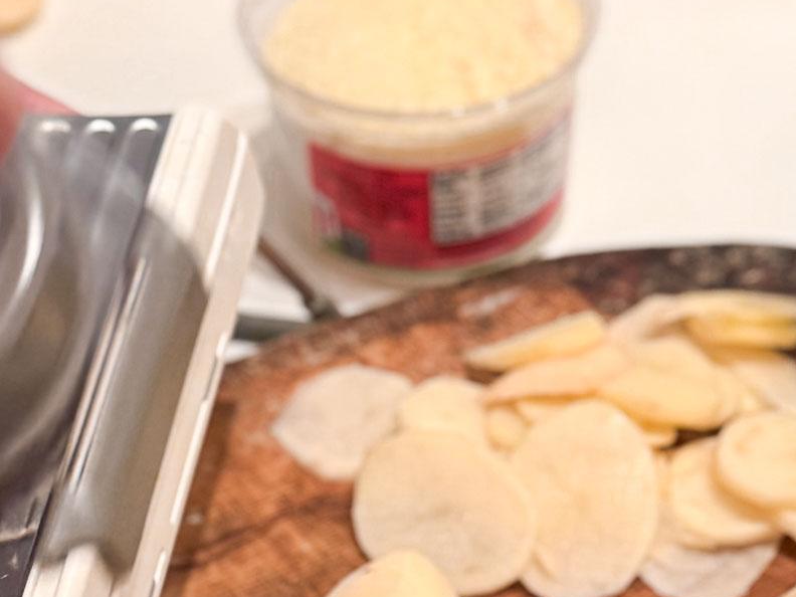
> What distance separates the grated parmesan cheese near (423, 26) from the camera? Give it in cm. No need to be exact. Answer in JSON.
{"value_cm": 79}
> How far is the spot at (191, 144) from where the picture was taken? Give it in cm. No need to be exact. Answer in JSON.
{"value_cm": 66}
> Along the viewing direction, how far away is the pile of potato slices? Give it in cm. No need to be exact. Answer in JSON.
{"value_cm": 71}
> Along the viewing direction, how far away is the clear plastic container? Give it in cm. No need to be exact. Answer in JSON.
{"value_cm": 76}
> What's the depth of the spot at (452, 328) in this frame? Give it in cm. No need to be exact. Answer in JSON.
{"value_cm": 75}
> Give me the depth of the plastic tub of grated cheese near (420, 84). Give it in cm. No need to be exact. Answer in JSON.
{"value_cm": 77}
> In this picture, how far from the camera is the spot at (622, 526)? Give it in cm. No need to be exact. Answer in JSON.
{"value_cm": 70}
